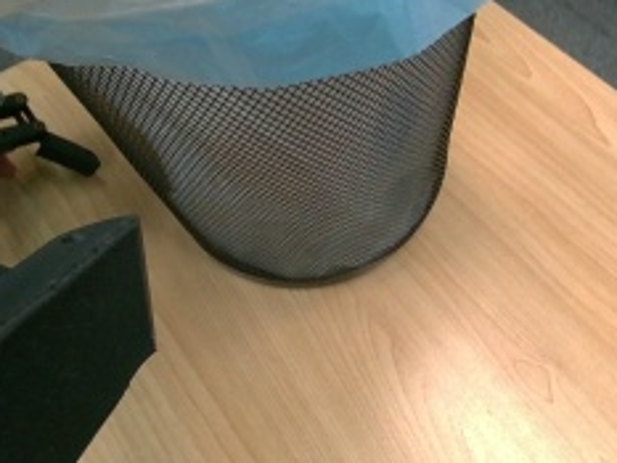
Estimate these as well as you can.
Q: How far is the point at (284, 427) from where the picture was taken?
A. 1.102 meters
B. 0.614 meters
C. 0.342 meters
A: C
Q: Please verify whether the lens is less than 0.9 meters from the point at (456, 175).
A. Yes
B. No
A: A
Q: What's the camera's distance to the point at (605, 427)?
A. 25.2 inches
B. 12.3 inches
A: B
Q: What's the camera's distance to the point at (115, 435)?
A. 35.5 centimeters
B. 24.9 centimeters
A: A
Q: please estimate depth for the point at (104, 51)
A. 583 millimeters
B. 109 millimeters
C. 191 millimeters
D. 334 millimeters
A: C
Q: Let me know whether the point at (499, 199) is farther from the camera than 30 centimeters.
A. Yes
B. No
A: A
